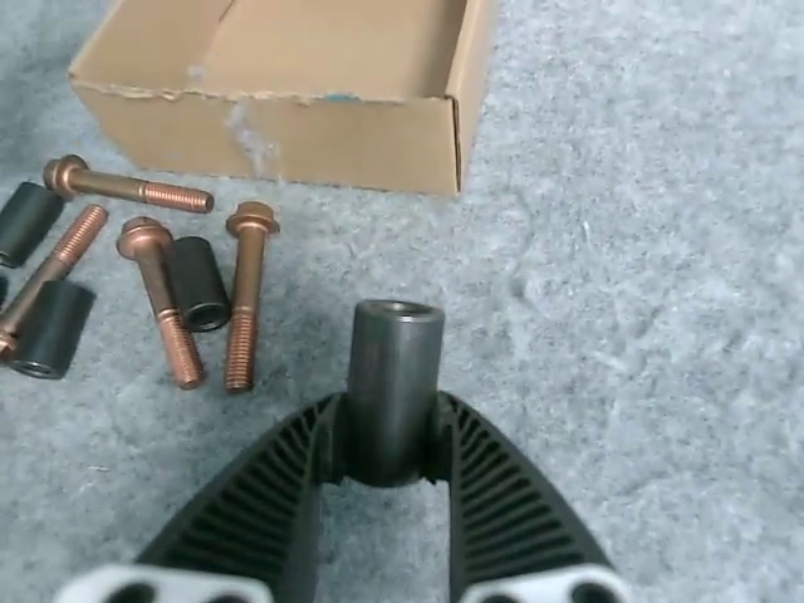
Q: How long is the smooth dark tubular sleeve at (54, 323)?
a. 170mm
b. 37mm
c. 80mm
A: b
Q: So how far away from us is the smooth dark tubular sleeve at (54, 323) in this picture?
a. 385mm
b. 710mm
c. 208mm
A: c
